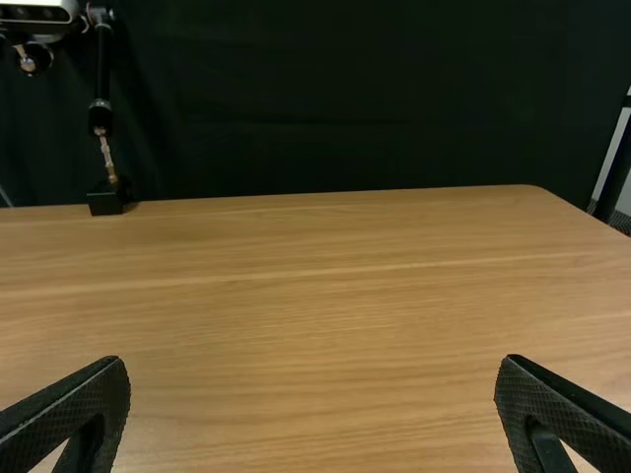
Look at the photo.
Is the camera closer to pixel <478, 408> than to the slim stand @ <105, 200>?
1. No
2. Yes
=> 2
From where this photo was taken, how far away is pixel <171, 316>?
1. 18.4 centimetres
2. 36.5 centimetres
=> 2
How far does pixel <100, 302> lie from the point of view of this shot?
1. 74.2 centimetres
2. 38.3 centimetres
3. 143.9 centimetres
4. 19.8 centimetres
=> 2
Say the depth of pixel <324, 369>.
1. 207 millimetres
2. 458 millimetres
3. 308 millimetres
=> 3
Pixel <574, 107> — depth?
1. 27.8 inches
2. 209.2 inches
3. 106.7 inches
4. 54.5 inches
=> 1
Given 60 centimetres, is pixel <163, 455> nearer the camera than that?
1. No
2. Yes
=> 2
